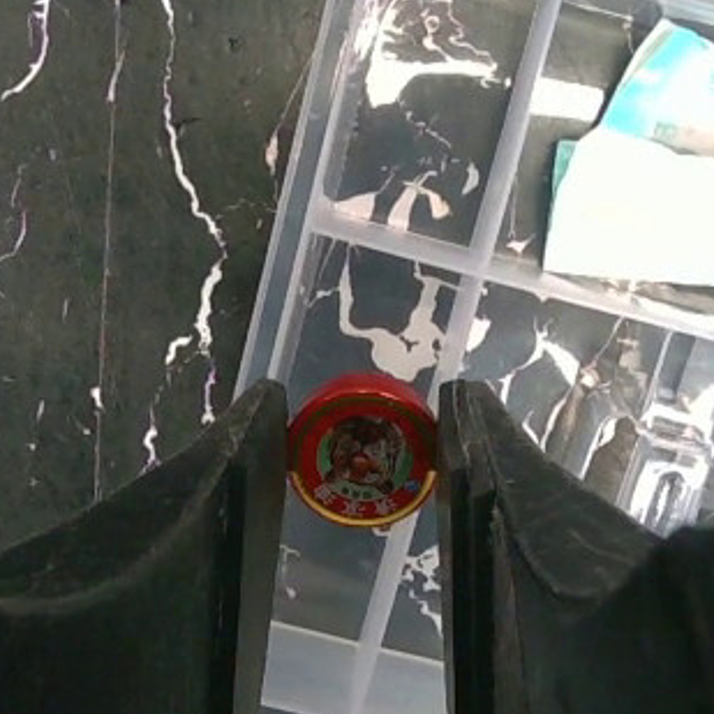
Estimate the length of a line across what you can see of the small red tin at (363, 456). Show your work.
Real span ≈ 2.5 cm
Opposite edges: (363, 375), (363, 527)
Span in the image = 527 - 375 = 152 px
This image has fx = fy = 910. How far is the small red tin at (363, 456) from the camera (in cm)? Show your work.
Distance from the camera = focal length · real span / span in the image = 910 · 2.5 / 152 = 15.0 cm
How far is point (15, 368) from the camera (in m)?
0.19
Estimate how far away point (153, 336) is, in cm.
18.7
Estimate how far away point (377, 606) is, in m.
0.20
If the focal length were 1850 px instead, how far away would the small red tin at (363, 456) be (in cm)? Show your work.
Distance from the camera = focal length · real span / span in the image = 1850 · 2.5 / 152 = 30.4 cm
